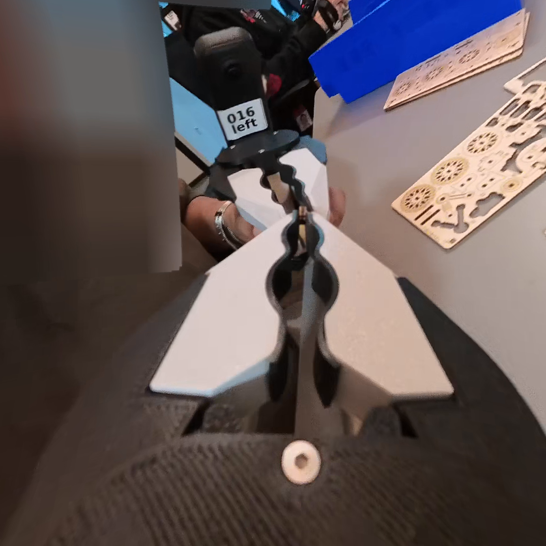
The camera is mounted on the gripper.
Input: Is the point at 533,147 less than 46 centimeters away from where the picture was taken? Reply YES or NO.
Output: YES
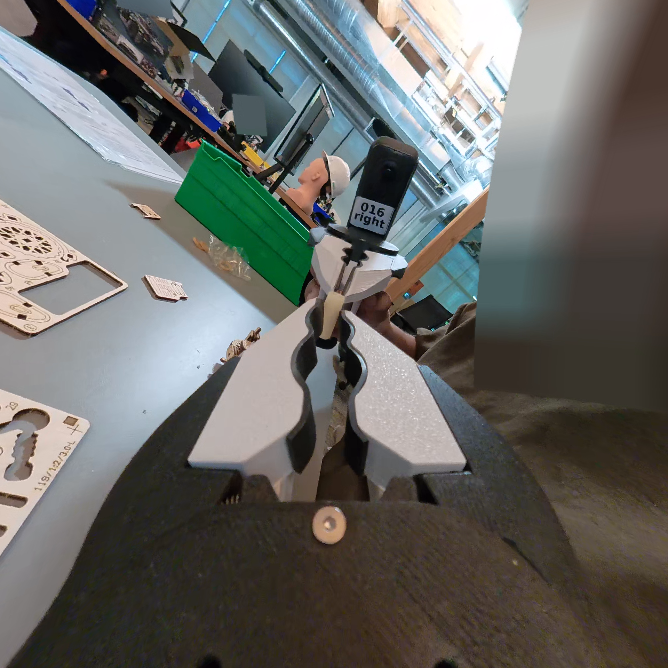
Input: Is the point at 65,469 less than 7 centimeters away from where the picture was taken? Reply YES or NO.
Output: NO
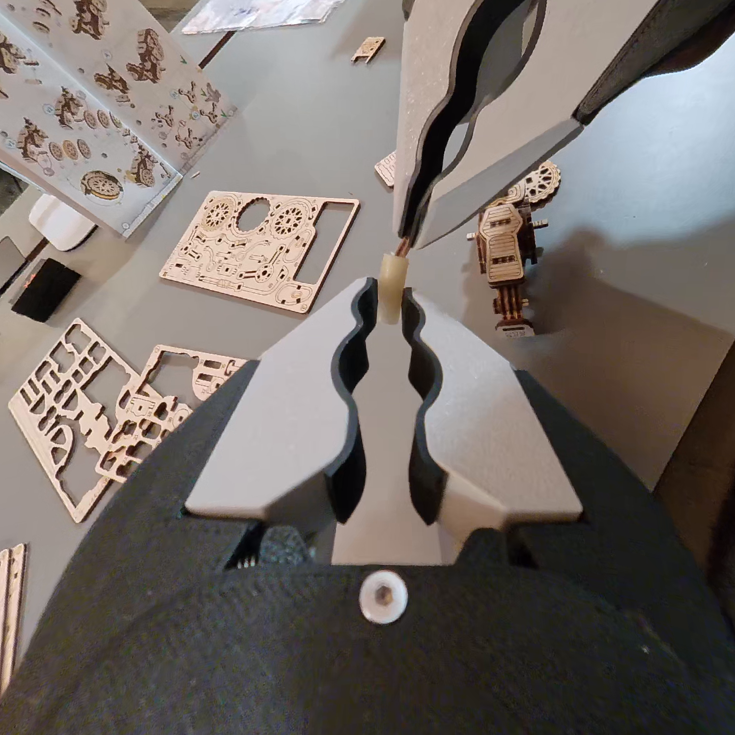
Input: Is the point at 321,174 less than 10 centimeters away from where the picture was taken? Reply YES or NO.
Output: NO
